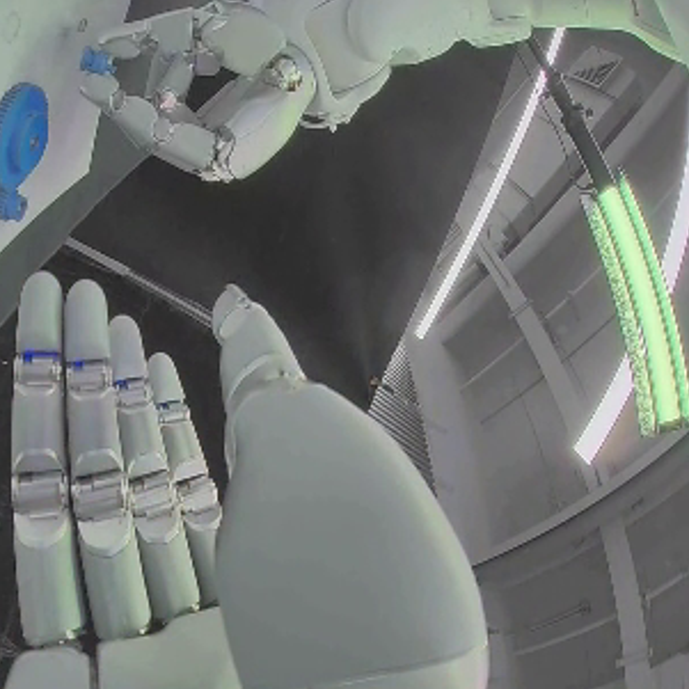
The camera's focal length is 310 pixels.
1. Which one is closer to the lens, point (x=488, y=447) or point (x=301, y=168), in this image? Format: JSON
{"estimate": "point (x=301, y=168)"}
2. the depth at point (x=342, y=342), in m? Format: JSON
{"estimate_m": 1.20}
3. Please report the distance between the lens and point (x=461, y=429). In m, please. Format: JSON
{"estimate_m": 2.50}
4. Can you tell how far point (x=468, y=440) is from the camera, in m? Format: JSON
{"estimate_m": 2.51}
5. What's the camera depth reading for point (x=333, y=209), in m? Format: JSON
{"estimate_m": 1.02}
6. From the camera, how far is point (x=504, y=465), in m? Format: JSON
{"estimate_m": 2.36}
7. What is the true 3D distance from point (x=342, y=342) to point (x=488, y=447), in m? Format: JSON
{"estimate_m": 1.97}
